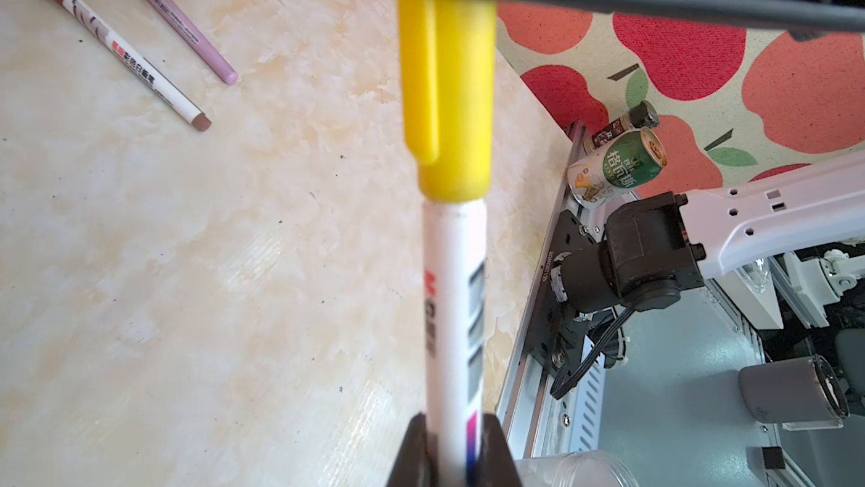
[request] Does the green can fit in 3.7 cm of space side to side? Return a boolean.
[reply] false
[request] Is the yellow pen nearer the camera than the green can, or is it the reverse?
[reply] the yellow pen
